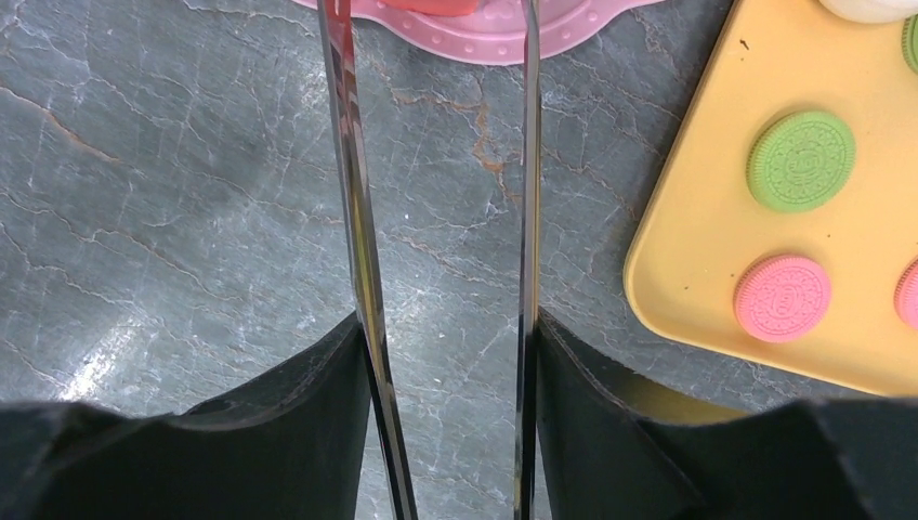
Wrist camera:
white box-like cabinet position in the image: not in frame
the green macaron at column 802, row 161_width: 5 cm
